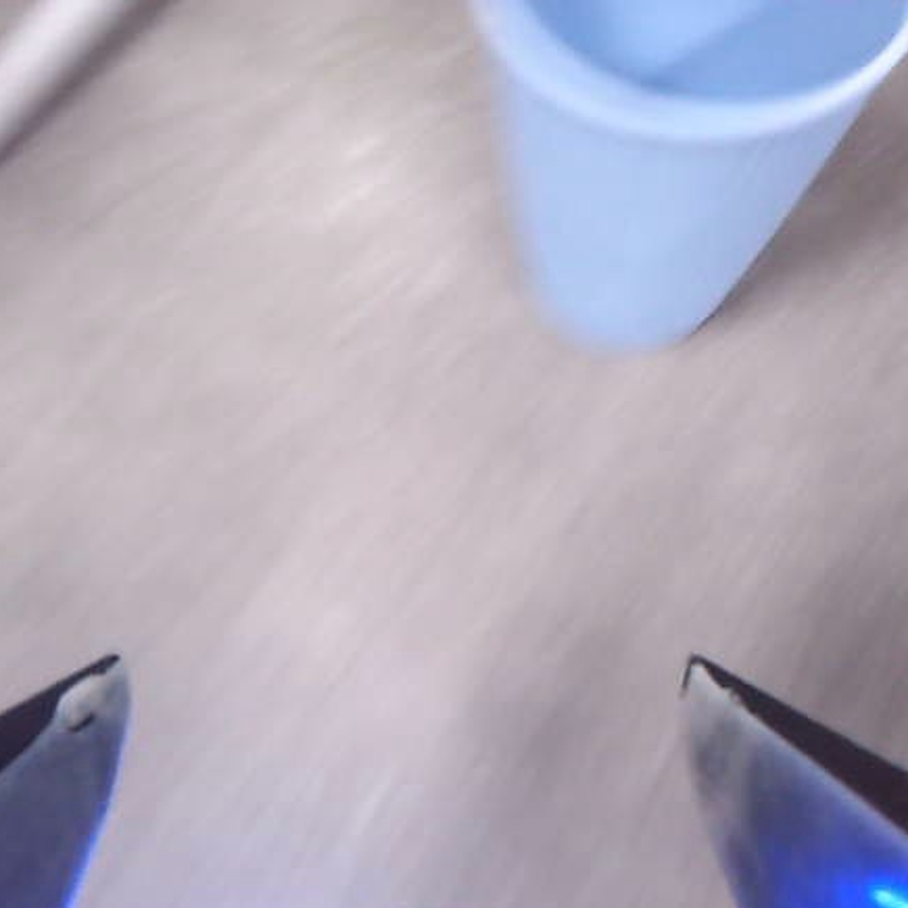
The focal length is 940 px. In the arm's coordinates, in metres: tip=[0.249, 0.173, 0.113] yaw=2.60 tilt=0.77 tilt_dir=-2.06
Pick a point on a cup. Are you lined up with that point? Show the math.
Cup: at (671, 159)
Going straight down, the gripper lands at: (421, 771)
Error right in the image ≈ 0.047 m
Error up in the image ≈ 0.095 m
Image right, in the arm's axes = (cos(yaw), sin(yaw)) = (cos(2.60), sin(2.60)) = (-0.857, 0.516)
Image up, in the arm's axes = (-sin(yaw), cos(yaw)) = (-0.516, -0.857)
Move = error right · image right + error up · image up = 0.047 · (-0.857, 0.516) + 0.095 · (-0.516, -0.857) = (-0.089, -0.057) m
Goal = tip + move = (0.249, 0.173) + (-0.089, -0.057) = (0.160, 0.116) m
Length of the move = √((-0.089)² + (-0.057)²) = 0.106 m
Lined up (within 0.02 m)? 0.106 ≥ 0.02, so no
